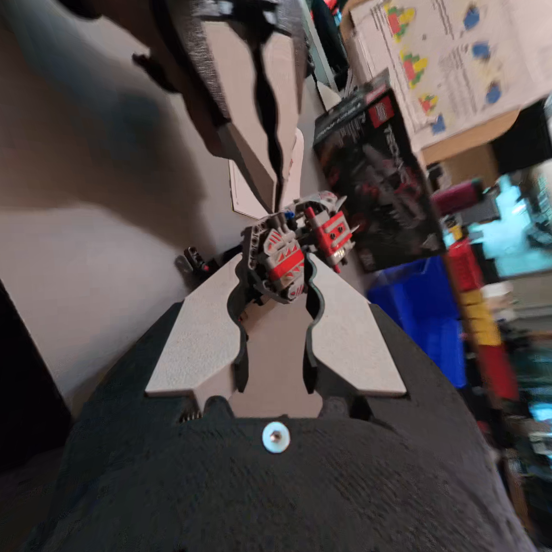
* **the spot at (122, 294) depth value:** 5.8 inches
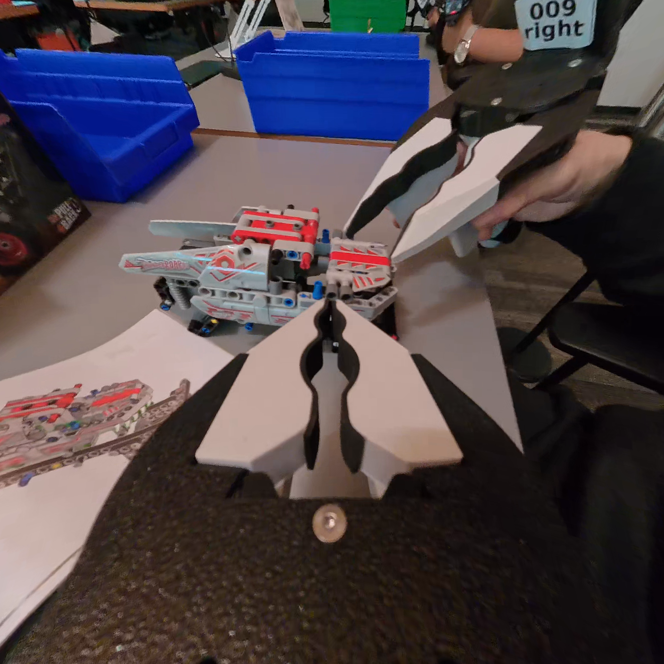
* **the spot at (581, 478) depth value:** 7.6 inches
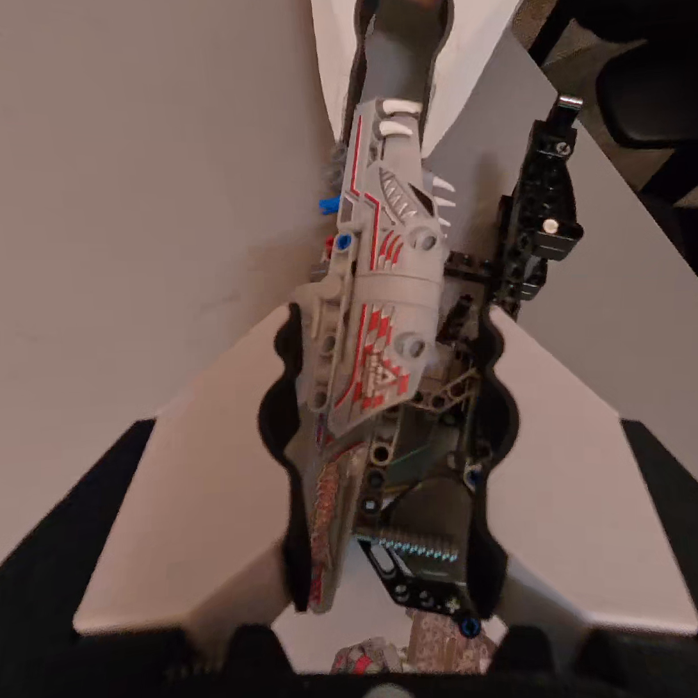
* **the spot at (130, 260) depth value:** 8.7 inches
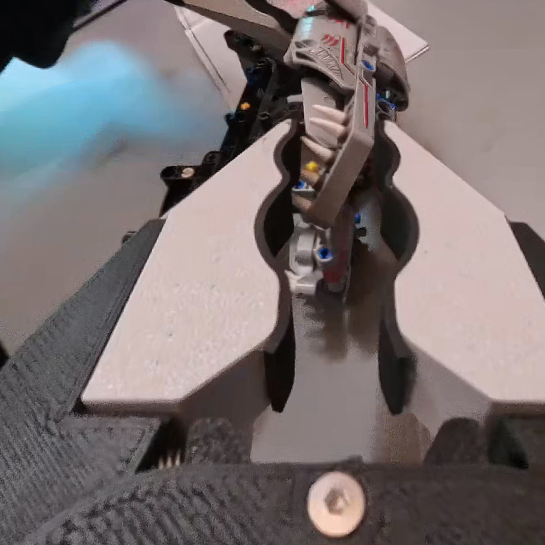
* **the spot at (313, 424) depth value:** 7.8 inches
